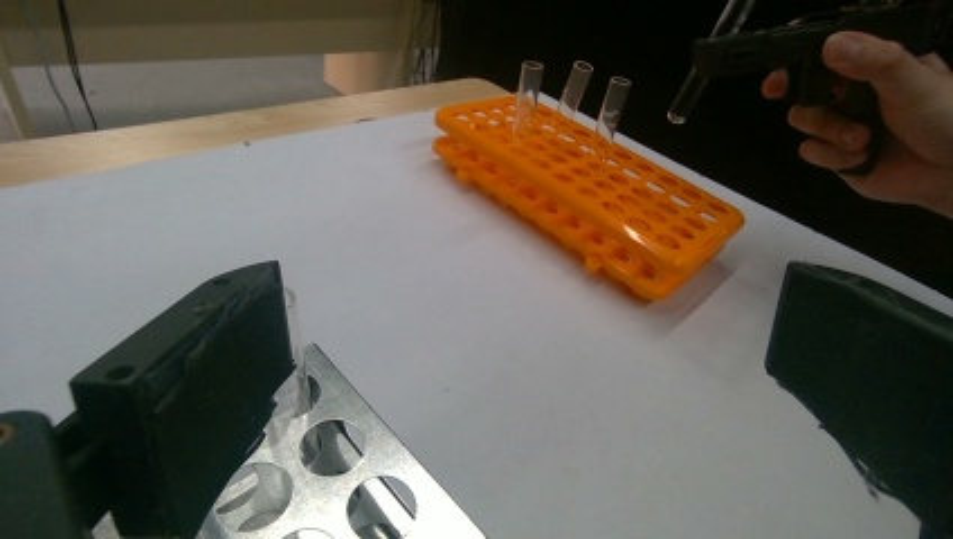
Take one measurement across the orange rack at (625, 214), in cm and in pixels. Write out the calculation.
Physical size ≈ 24.1 cm
Edges: (436, 114), (704, 261)
Apparent size = √((704 − 436)² + (261 − 114)²) = 306 px
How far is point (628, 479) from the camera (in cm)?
23.7
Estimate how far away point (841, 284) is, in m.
0.078
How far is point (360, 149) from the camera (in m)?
0.439
